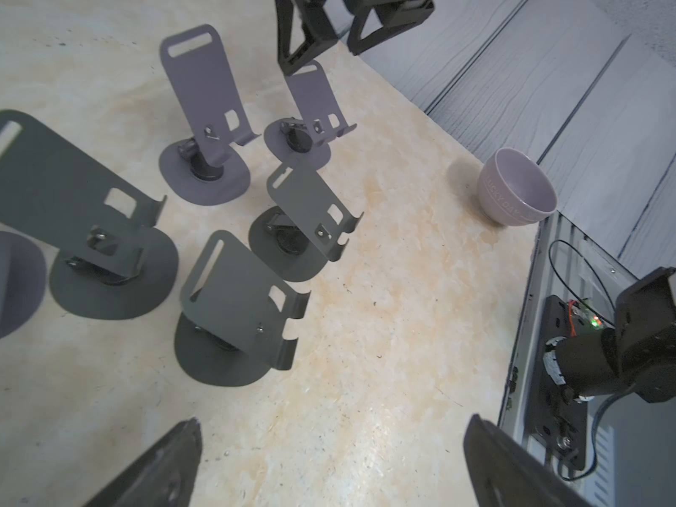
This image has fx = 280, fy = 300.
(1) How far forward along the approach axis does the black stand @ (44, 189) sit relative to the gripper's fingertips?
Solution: Along the gripper's pointing direction, the black stand @ (44, 189) lies ahead of the fingertips by 9.1cm.
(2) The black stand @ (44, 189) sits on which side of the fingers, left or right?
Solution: To bring the tool in line with the black stand @ (44, 189), nudge it left.
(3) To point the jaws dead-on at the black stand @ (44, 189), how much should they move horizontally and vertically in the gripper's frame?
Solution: The in-plane displacement from the gripper axis to the black stand @ (44, 189) amounts to 15.1cm to the left and 5.5cm up.
